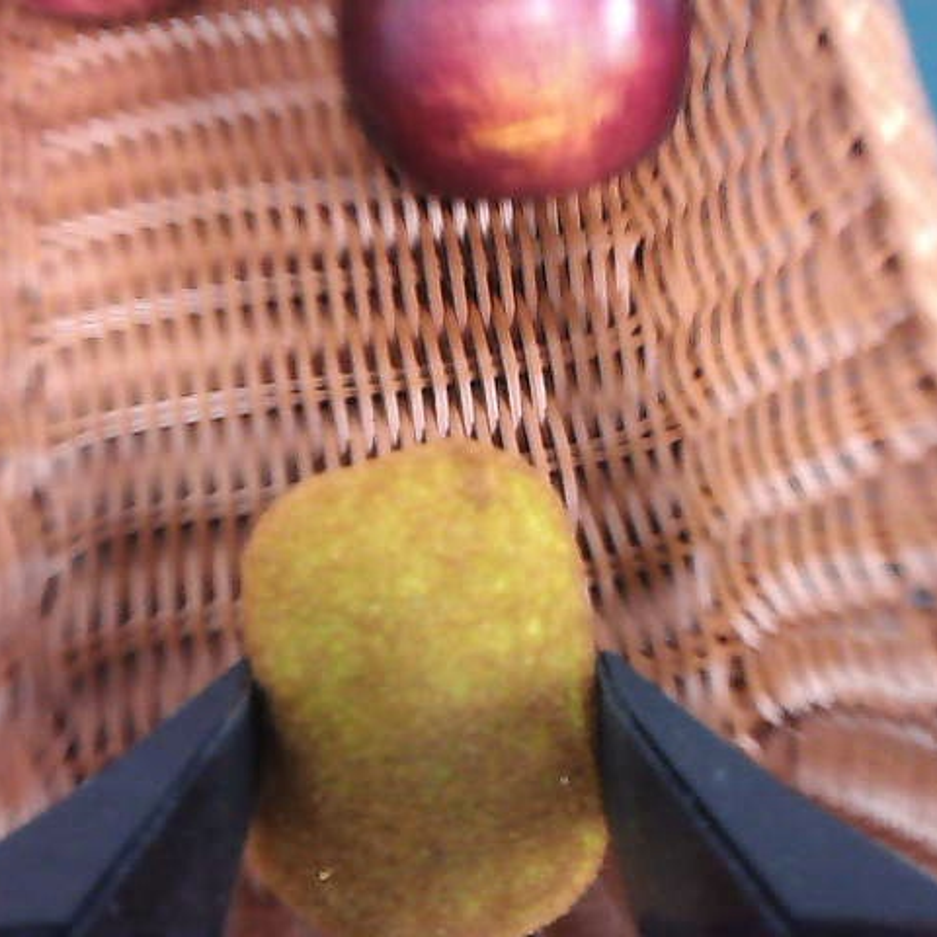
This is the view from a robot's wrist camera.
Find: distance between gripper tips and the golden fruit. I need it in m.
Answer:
0.019 meters away.
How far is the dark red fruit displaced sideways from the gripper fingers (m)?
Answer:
About 0.014 meters right.
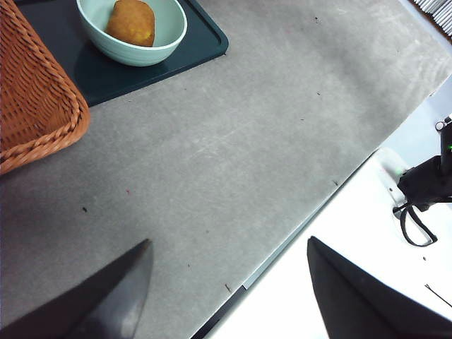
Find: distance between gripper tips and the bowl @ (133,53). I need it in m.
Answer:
0.296 meters away.
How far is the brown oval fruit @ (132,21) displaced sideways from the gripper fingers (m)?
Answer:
About 0.113 meters left.
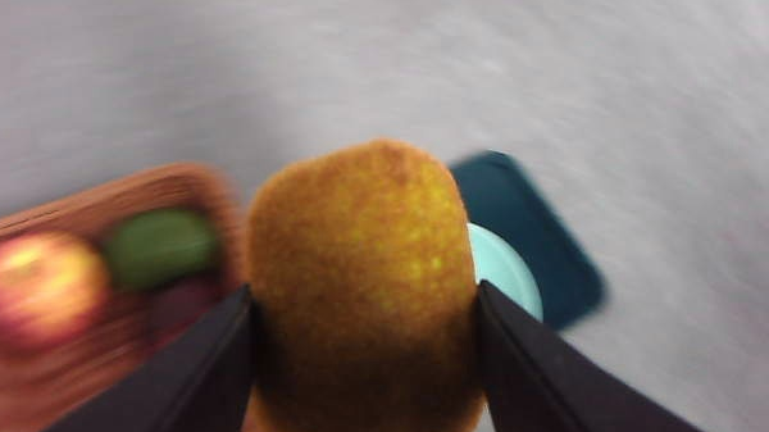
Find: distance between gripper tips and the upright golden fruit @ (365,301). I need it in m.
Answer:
0.019 meters away.
